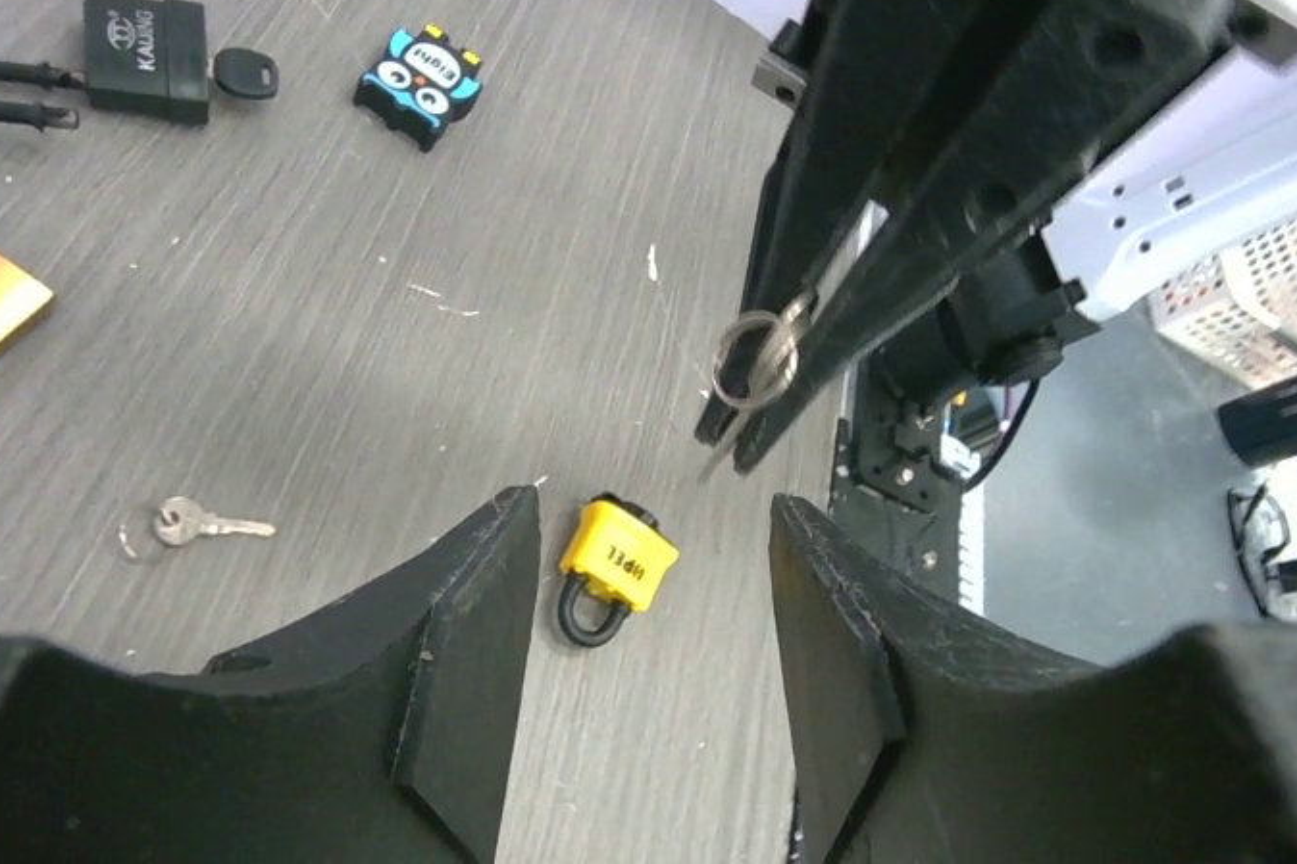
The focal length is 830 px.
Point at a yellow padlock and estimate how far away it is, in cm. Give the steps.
Pixel: (616, 560)
Endpoints: (564, 553), (652, 597)
Size in the image = √((652 − 564)² + (597 − 553)²) = 98 px
Actual size ≈ 4.7 cm
Depth = focal length × actual size ÷ size in the image = 830 × 4.7 ÷ 98 = 39.8 cm
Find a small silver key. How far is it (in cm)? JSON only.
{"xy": [181, 522], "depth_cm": 32.7}
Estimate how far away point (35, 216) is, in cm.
34.5
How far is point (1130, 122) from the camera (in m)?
0.135
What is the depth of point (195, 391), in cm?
35.1
